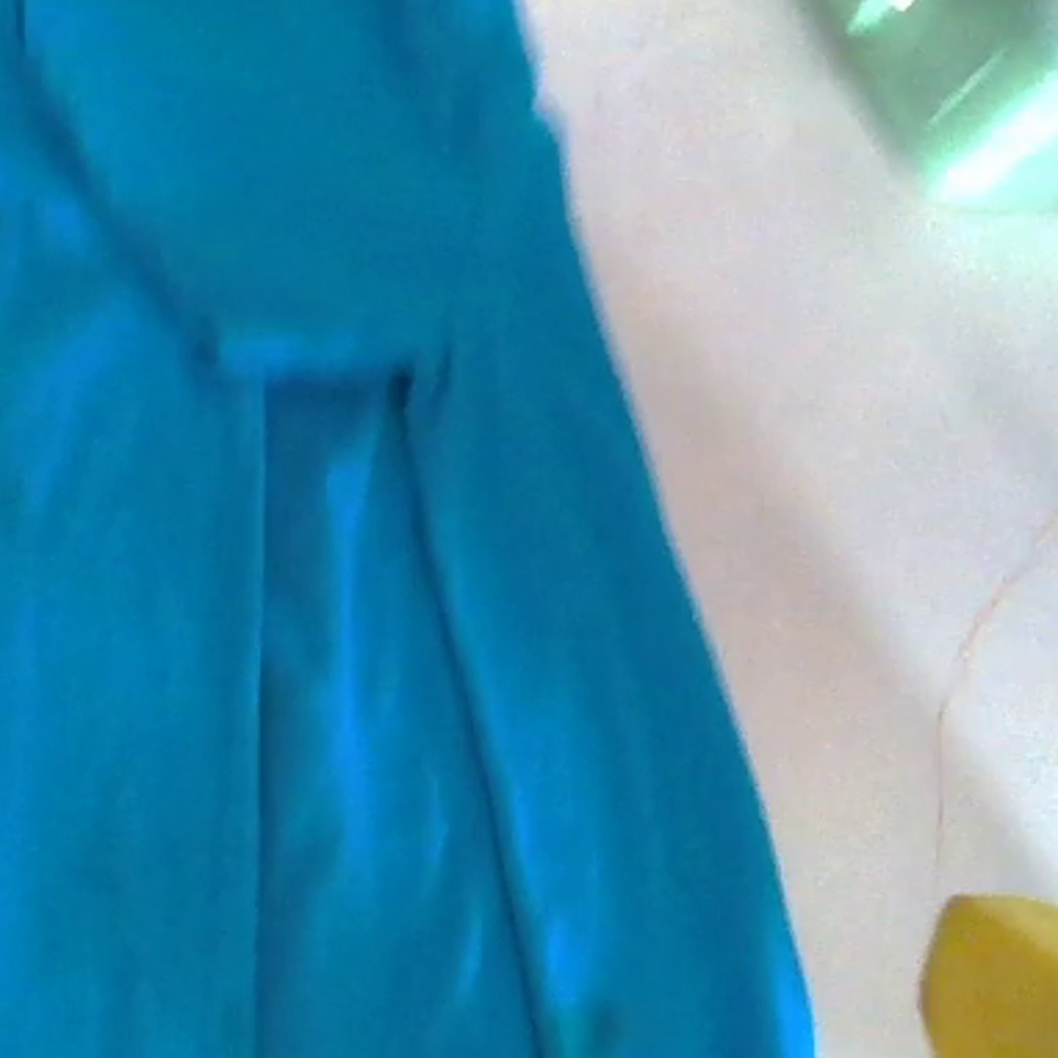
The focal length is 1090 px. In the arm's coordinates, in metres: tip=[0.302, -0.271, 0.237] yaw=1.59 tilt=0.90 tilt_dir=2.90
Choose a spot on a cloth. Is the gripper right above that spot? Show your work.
Cloth: pixel (344, 873)
Spot straight below the gripper: (142, 1004)
Offset right in the image ≈ 0.054 m
Offset up in the image ≈ 0.034 m
Image right, in the arm's axes = (cos(yaw), sin(yaw)) = (cos(1.59), sin(1.59)) = (-0.019, 1.000)
Image up, in the arm's axes = (-sin(yaw), cos(yaw)) = (-1.000, -0.019)
Move = offset right × image right + offset up × image up = 0.054 × (-0.019, 1.000) + 0.034 × (-1.000, -0.019) = (-0.035, 0.053) m
Goal = tip + move = (0.302, -0.271) + (-0.035, 0.053) = (0.267, -0.218) m
Length of the move = √((-0.035)² + 0.053²) = 0.064 m
Lined up (within 0.02 m)? 0.064 ≥ 0.02, so no
